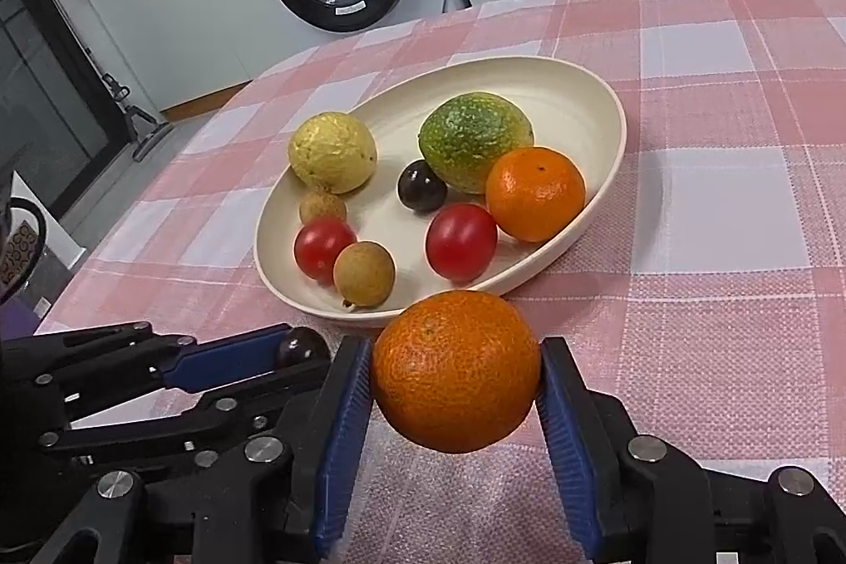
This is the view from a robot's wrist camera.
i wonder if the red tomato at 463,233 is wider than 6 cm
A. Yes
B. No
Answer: B
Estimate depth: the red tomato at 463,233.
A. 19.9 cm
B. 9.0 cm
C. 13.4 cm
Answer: A
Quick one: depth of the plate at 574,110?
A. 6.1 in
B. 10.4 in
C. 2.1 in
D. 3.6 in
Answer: B
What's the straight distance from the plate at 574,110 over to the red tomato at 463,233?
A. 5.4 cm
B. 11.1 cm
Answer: B
